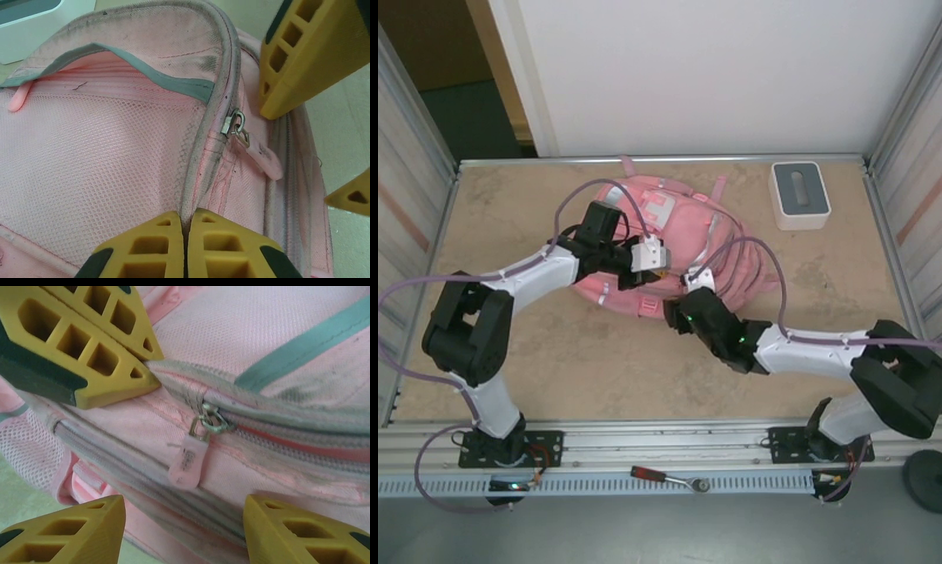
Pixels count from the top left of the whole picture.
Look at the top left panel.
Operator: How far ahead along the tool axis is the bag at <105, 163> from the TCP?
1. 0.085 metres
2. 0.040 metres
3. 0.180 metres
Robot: 2.
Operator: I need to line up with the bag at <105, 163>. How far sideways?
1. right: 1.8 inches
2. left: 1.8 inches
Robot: 2.
